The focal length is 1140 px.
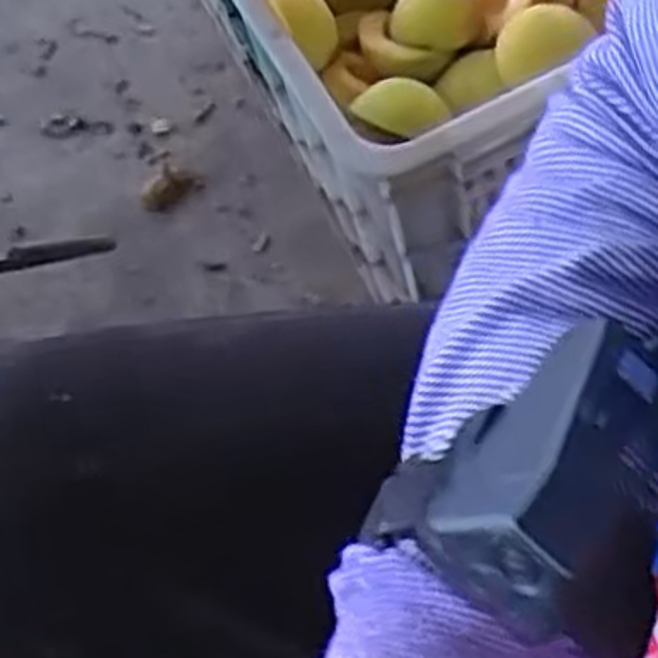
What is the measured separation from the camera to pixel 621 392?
242 mm

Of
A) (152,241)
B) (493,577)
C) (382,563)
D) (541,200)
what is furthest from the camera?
(152,241)

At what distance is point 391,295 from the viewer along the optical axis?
2.755ft

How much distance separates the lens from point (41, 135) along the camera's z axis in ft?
3.417

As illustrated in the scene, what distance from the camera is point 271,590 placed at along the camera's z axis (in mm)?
363

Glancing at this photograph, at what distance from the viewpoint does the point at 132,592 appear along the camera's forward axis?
1.197 feet

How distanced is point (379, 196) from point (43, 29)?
0.542 meters

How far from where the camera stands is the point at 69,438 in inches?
14.32

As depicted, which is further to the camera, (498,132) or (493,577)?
(498,132)

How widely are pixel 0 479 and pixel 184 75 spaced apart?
28.39 inches

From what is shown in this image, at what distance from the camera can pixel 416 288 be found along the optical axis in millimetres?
784

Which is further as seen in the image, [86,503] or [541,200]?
[86,503]

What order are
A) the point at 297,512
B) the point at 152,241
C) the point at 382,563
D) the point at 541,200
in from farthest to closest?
the point at 152,241
the point at 297,512
the point at 541,200
the point at 382,563

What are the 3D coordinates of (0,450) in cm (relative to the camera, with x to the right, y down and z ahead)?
(-9.4, 3.4, 36.0)

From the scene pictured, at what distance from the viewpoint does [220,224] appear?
0.960 meters

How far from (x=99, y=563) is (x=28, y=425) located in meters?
0.046

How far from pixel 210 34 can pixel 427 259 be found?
0.396m

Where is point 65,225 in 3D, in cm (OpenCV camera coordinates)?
(-21.8, -8.9, 100.7)

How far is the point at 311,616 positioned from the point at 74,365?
108 mm

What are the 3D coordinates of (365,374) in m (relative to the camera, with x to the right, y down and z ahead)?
(0.013, 0.015, 0.387)

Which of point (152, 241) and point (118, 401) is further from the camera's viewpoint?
point (152, 241)

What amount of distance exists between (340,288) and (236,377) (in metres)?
0.535

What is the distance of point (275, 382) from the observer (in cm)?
38.3
